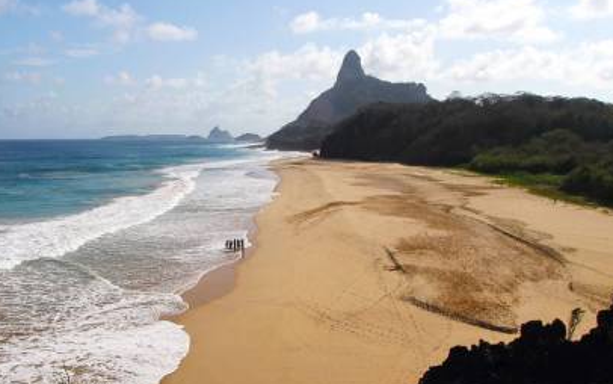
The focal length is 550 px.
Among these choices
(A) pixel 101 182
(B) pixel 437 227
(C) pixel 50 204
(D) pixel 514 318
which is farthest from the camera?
(A) pixel 101 182

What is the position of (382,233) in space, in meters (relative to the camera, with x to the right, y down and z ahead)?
(2.81, 1.56, 20.81)

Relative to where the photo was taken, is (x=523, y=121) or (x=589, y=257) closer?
(x=589, y=257)

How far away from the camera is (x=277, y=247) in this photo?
1961 cm

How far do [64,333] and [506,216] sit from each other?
750 inches

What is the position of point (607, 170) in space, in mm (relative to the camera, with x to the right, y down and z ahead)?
(17000, -1230, 32480)

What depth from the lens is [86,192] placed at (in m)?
38.7

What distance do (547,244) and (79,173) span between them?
52232 millimetres

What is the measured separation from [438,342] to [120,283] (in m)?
8.73

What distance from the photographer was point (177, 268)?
54.8 feet

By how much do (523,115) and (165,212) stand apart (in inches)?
1877

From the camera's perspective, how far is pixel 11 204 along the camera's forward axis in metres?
31.3

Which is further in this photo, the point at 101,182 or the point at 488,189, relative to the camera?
the point at 101,182

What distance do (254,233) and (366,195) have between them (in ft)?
39.0

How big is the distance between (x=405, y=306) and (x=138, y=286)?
7.08 meters

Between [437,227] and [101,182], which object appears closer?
[437,227]

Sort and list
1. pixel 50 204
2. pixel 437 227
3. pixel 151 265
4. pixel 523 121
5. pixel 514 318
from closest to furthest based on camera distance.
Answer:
pixel 514 318, pixel 151 265, pixel 437 227, pixel 50 204, pixel 523 121

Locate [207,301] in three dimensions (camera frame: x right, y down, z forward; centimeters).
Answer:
(-249, 274, 1359)

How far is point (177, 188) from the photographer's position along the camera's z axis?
41.2 m

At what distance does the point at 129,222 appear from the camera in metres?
24.6

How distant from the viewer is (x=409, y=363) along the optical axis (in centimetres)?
994

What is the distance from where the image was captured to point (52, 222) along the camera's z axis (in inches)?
974

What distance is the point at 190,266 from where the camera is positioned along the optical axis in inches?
667
